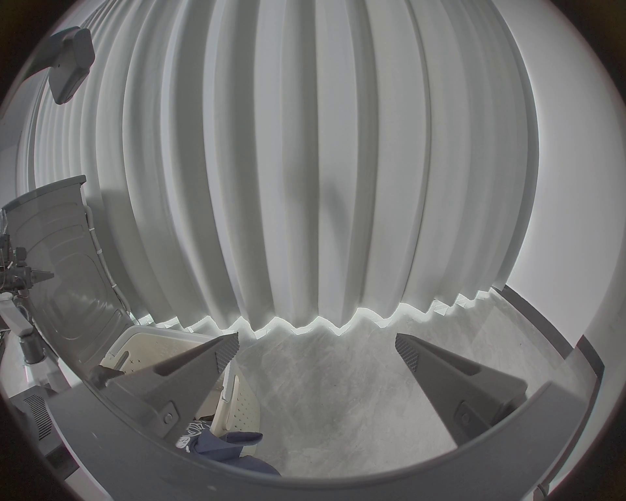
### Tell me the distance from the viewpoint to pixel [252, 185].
~53.4 centimeters

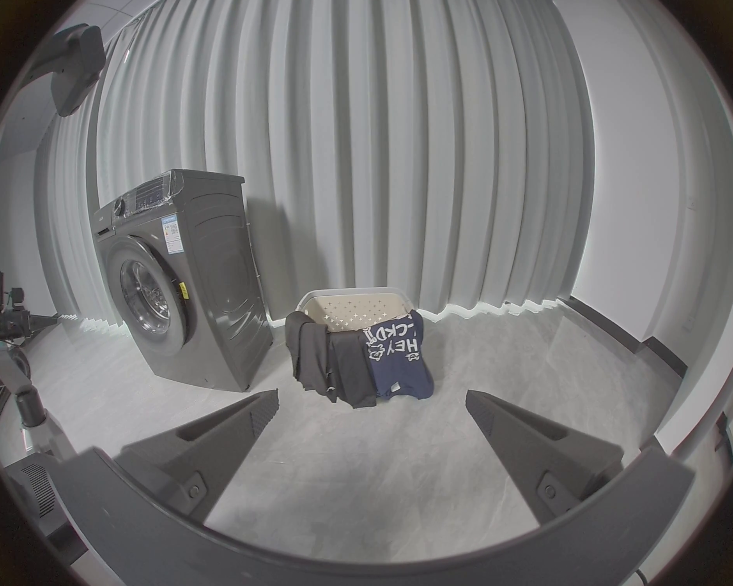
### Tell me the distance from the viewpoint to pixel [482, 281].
~117.4 centimeters

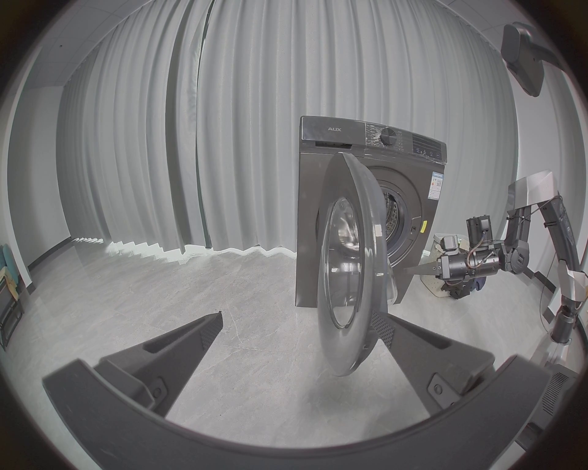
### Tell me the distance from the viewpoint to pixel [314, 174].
~51.1 centimeters

